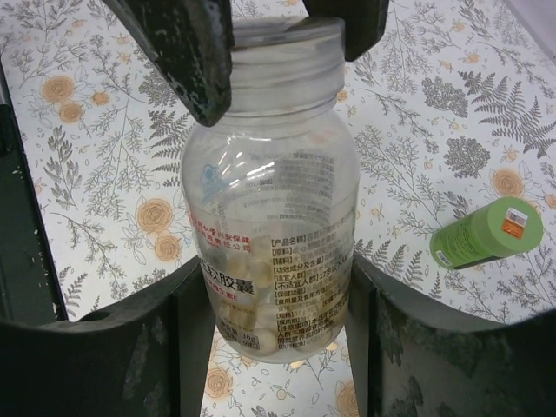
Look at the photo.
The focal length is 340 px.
Please, the length of the pill bottle @ (505, 229) in cm?

About 11.1 cm

I'm curious how wide the pill bottle @ (505, 229) is. Give it in cm.

About 4.8 cm

